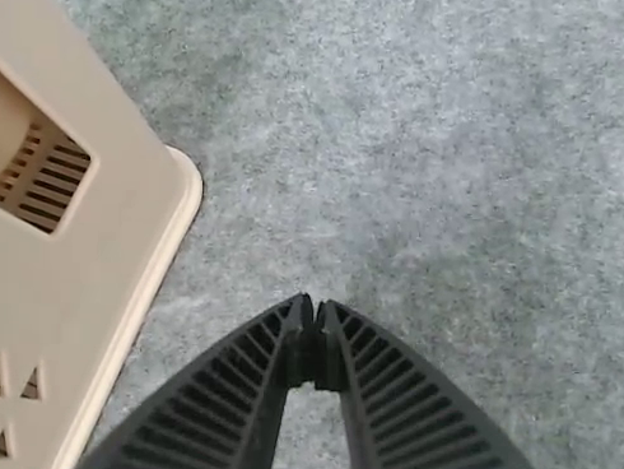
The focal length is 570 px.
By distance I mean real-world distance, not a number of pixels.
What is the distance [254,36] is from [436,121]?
3.15 inches

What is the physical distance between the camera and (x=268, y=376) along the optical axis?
0.346ft

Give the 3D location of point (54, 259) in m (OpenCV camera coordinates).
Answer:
(-0.062, 0.006, 0.146)

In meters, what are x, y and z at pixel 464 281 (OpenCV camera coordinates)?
(0.048, 0.015, 0.179)

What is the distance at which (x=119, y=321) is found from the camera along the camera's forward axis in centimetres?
18.6

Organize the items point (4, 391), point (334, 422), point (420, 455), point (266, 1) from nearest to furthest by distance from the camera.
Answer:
point (420, 455) → point (4, 391) → point (334, 422) → point (266, 1)

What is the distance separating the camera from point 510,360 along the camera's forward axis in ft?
0.555

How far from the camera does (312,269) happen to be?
0.618 feet

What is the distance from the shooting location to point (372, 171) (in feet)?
0.647

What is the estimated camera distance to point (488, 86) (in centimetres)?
20.1

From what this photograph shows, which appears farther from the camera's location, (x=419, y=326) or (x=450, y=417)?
(x=419, y=326)

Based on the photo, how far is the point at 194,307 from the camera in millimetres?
191

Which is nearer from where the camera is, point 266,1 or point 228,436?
point 228,436

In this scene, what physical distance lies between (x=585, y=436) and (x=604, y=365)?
2.1 cm

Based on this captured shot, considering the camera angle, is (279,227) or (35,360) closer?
(35,360)

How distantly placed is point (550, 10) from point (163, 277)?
170mm

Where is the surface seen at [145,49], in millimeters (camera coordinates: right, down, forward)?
(-65, -73, 231)

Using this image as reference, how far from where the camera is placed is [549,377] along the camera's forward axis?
0.166 meters

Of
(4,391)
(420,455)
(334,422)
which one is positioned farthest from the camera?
(334,422)

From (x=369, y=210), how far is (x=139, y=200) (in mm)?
72

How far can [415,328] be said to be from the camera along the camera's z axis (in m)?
0.177

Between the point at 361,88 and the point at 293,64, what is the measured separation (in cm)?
2.8

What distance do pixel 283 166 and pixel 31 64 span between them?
0.314 feet
